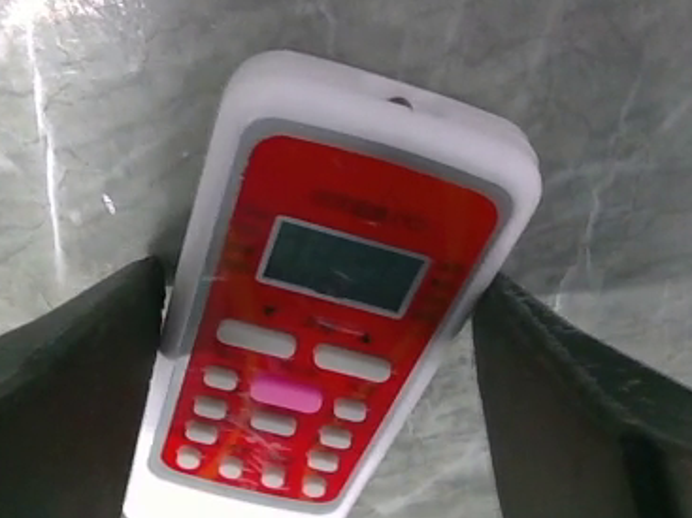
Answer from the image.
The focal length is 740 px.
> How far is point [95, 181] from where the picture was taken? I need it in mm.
Close to 139 mm.
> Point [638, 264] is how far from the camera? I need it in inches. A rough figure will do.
About 6 in from the camera.
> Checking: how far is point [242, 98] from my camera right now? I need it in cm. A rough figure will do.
Estimated at 11 cm.
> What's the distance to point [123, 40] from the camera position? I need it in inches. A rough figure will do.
Its depth is about 5 in.
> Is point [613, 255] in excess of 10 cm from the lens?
Yes
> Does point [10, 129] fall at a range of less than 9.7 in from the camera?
Yes
